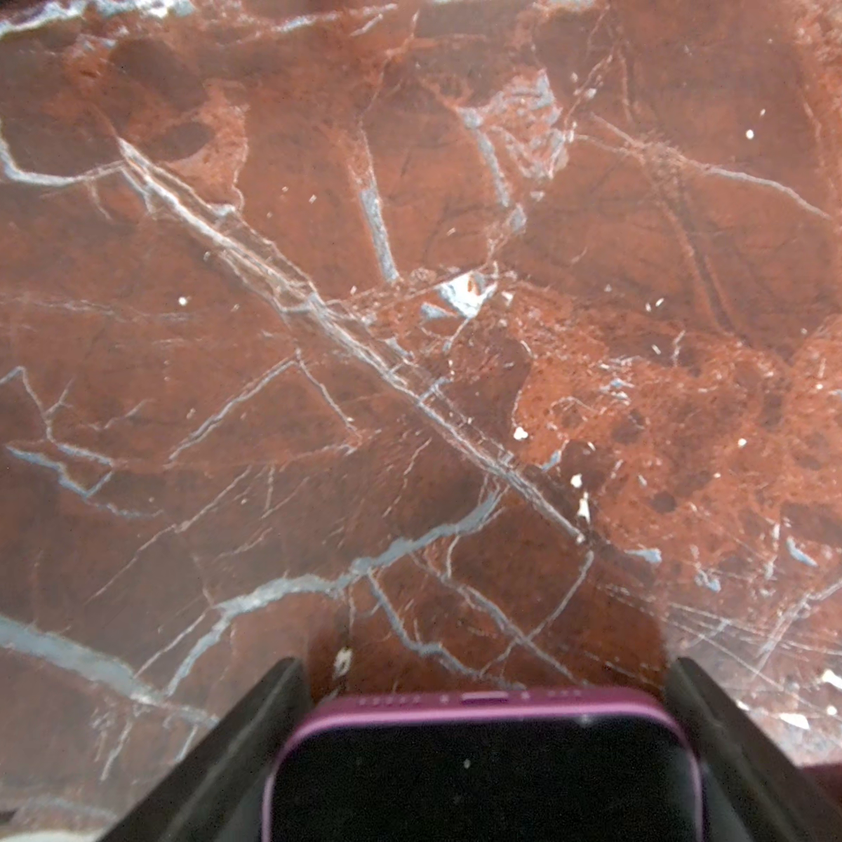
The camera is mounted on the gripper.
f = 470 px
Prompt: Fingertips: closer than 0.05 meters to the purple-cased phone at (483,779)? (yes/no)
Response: Yes.

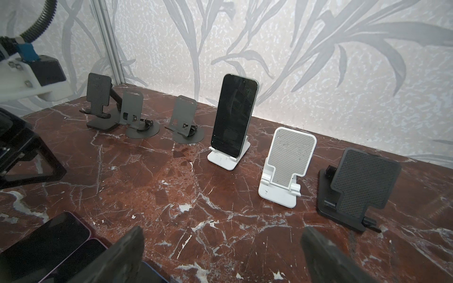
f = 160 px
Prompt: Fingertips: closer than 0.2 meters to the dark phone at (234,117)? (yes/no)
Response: No.

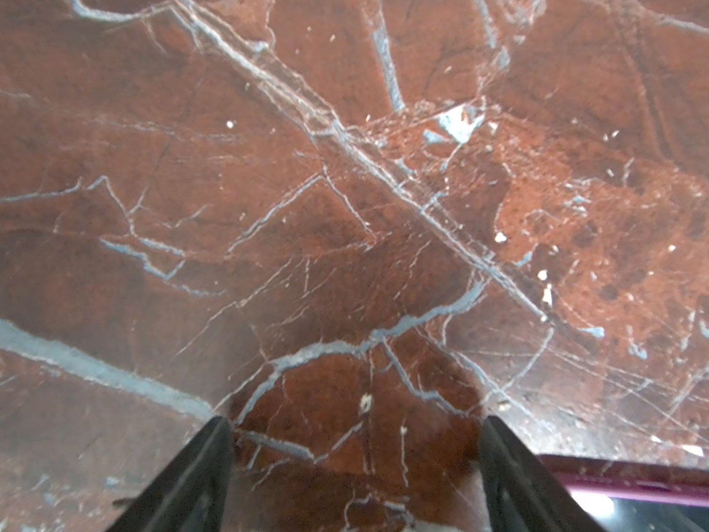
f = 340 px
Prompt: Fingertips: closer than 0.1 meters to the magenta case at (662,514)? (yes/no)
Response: Yes.

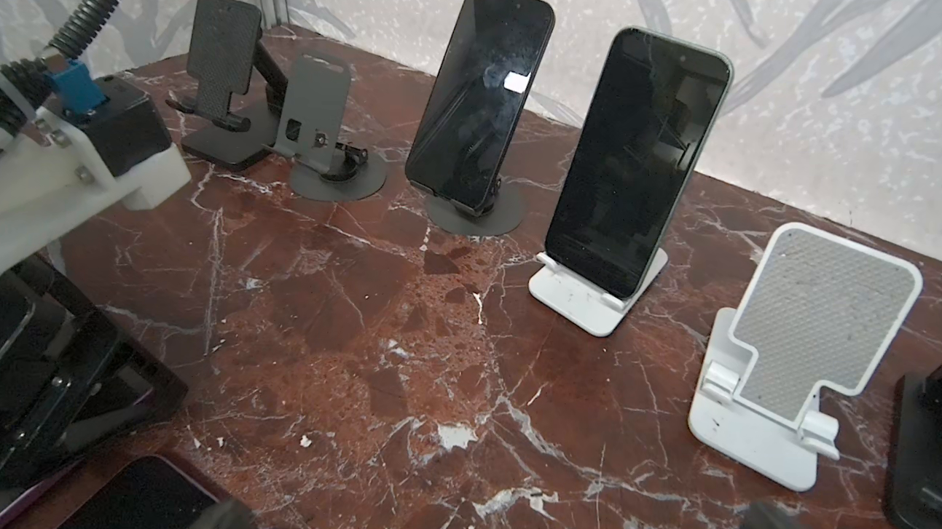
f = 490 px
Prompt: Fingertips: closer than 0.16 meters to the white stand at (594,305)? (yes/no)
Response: No.

